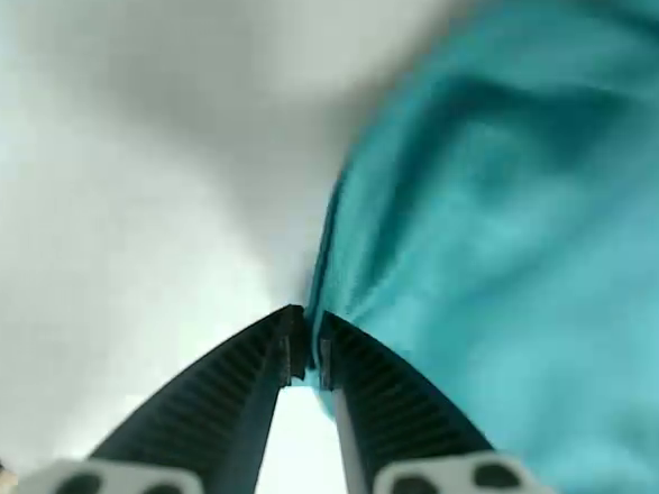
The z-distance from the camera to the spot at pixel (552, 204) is 14.9 centimeters.
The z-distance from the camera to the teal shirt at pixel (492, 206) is 14.9 centimeters.
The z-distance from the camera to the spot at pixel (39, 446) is 20.7 centimeters.
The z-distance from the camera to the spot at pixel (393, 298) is 16.4 centimeters.
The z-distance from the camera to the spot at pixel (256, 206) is 15.2 centimeters.
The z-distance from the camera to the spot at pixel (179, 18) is 12.7 centimeters.
